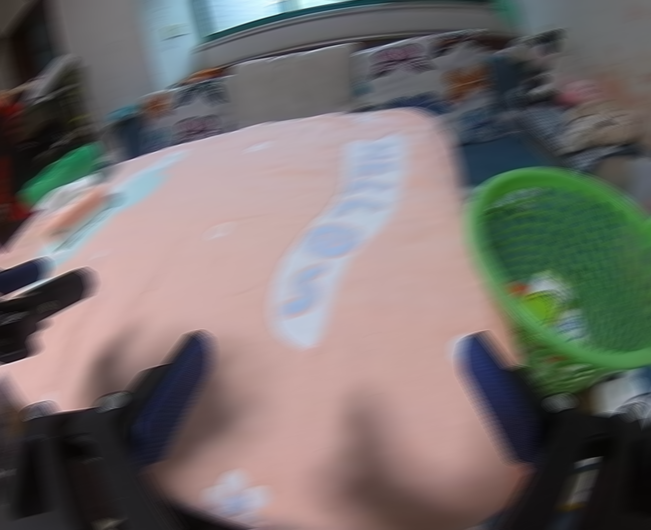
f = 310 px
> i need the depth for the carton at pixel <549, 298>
316 mm
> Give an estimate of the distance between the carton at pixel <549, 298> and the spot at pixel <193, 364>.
392 mm
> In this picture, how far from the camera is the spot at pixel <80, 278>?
151 mm
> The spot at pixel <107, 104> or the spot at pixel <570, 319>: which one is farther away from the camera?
the spot at pixel <107, 104>
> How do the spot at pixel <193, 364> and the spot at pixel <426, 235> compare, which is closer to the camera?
the spot at pixel <193, 364>
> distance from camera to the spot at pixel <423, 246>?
274 mm
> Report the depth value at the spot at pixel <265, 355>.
224 mm
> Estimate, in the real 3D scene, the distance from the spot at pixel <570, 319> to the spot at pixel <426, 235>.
280 mm
